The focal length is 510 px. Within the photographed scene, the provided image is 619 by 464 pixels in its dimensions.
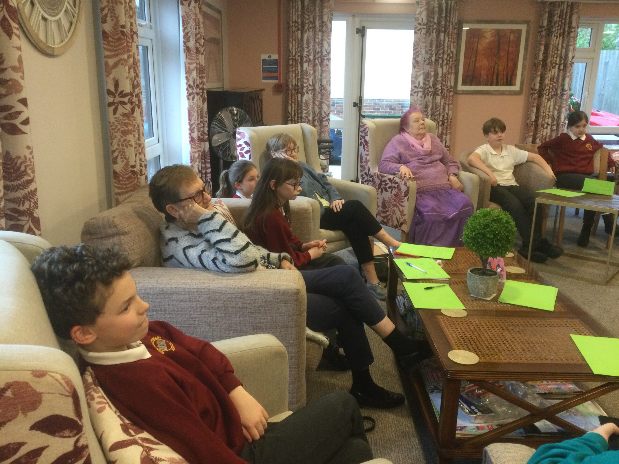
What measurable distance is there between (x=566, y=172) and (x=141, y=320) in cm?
414

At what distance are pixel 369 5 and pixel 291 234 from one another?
157 inches

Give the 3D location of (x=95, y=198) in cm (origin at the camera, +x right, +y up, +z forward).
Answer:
(-91, 14, 216)

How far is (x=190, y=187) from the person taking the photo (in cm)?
168

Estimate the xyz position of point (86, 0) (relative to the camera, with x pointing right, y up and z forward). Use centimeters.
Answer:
(-89, 92, 203)

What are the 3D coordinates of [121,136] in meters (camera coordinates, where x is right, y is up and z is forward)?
(-0.79, 0.40, 2.15)

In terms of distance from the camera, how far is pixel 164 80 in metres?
3.64

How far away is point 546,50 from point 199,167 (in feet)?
13.4

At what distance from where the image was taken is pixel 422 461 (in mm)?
1728

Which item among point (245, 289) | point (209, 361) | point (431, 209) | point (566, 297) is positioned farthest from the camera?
point (431, 209)

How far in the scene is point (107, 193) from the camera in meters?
2.26

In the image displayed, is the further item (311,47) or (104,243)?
(311,47)

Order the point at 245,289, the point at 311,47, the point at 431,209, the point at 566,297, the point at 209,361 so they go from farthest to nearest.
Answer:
1. the point at 311,47
2. the point at 431,209
3. the point at 566,297
4. the point at 245,289
5. the point at 209,361

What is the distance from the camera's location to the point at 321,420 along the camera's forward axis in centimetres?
119

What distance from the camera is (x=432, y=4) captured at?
17.4 feet

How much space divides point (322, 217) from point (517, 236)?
7.08ft

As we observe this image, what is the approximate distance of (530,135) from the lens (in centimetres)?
565

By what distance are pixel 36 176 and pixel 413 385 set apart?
1568 millimetres

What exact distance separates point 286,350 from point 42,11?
137 cm

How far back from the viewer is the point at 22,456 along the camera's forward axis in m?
0.61

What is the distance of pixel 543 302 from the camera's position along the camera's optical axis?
6.46 feet

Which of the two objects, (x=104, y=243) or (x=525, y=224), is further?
(x=525, y=224)

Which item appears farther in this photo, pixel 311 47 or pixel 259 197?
pixel 311 47
